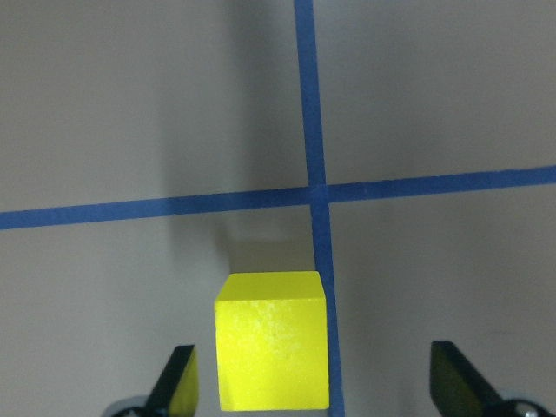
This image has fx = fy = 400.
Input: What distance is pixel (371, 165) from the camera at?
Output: Maybe 21.8 centimetres.
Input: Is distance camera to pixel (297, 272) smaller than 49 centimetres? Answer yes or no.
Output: Yes
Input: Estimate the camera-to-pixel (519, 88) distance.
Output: It's about 21.3 centimetres away.
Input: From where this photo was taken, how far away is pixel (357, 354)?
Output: I'd estimate 22.7 centimetres.
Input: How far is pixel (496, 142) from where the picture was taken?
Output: It's roughly 21.5 centimetres from the lens.
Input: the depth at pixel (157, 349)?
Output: I'd say 23.1 centimetres.
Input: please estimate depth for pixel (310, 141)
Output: Somewhere near 21.8 centimetres.
